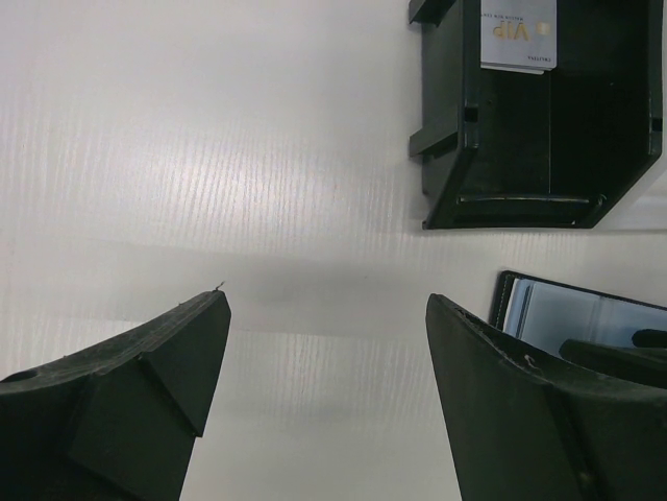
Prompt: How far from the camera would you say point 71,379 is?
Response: Around 68 mm.

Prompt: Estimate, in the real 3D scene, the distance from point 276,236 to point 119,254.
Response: I get 97 mm.

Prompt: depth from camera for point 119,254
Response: 250 mm.

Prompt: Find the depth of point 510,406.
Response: The depth is 73 mm.

